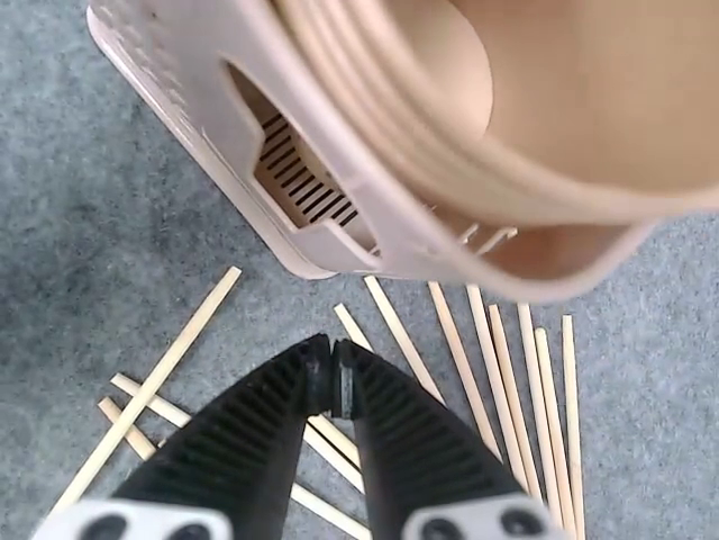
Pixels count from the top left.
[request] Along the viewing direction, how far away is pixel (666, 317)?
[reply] 29.1cm
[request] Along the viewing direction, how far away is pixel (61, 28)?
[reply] 20.6cm
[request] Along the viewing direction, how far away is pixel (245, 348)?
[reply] 22.1cm
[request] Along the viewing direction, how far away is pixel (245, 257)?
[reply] 22.2cm
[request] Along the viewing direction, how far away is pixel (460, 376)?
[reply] 24.9cm
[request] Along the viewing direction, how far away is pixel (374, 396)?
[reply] 11.0cm
